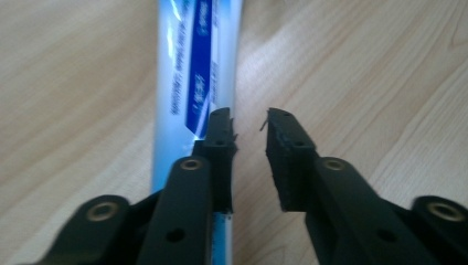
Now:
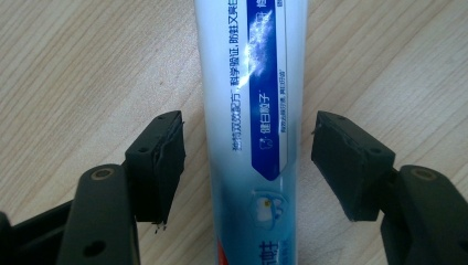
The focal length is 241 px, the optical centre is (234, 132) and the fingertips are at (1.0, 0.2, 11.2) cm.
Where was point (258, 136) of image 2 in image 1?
[192, 102]
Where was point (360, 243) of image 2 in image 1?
[302, 240]
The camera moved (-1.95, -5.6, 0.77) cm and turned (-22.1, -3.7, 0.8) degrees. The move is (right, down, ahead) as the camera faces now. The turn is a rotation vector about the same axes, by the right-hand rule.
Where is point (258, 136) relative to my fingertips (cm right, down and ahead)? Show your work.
In image 1: (192, 102)
Lens distortion: small
With the camera's turn undone = (192, 102) rotated by (22.1, 3.7, -0.8) degrees = (202, -1)
Disparity in y = -1 − 136 = -137 px
Pixels from centre = -1 − 132 = -133 px
Depth = (focal length × move down − pixels from centre × move ahead) ÷ disparity = (241 × (-5.6) − (-133) × 0.77) ÷ (-137) = (-1349.6 − (-102.41)) ÷ (-137) = -1247.19 ÷ (-137) = 9.1 cm
Right of the camera = (x − centre x) × depth ÷ focal length = (258 − 234) × 9.1 ÷ 241 = 0.9 cm
Down from the camera = (y − centre y) × depth ÷ focal length = (136 − 132) × 9.1 ÷ 241 = 0.2 cm
Offset = (right, down, depth) − fingertips = (0.9, 0.2, 9.1) − (1.0, 0.2, 11.2) = (-0.1, 0.0, -2.1) cm
Between the fingers? yes
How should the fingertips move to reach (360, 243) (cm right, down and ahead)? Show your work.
In image 1: (302, 240)
Lens distortion: small
With the camera's turn undone = (302, 240) rotated by (22.1, 3.7, -0.8) degrees = (313, 141)
Disparity in y = 141 − 243 = -102 px
Pixels from centre = 141 − 132 = 9 px
Depth = (focal length × move down − pixels from centre × move ahead) ÷ disparity = (241 × (-5.6) − 9 × 0.77) ÷ (-102) = (-1349.6 − 6.93) ÷ (-102) = -1356.53 ÷ (-102) = 13.3 cm
Right of the camera ≈ 7.1 cm
Down from the camera ≈ 6.2 cm
Offset = (right, down, depth) − fingertips = (7.1, 6.2, 13.3) − (1.0, 0.2, 11.2) = (6.1, 6.0, 2.1) cm
Between the fingers? no
